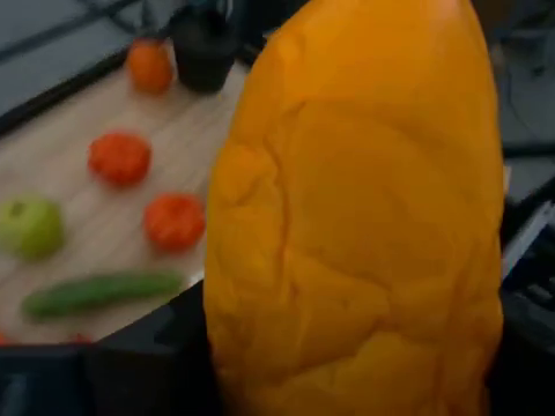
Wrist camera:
Euclidean the point at (525, 51)–the point at (554, 327) (millimeters): 3857
the point at (554, 327) depth (millimeters): 62
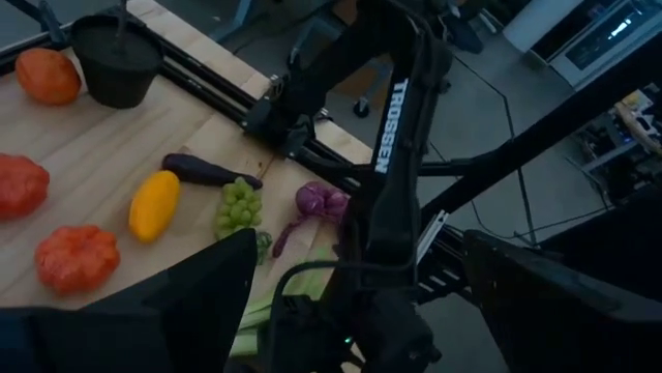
Euclidean the point at (371, 138)–the point at (245, 99) (millimeters): 1746
the point at (422, 239) depth (millimeters): 680
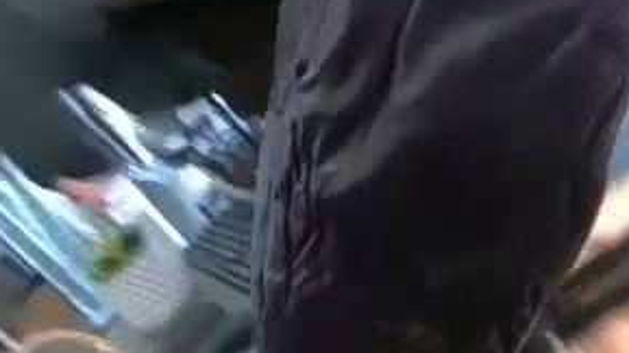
Euclidean the point at (432, 197)–the point at (436, 240) (millimeters): 5
the point at (164, 18) depth (millimeters): 164
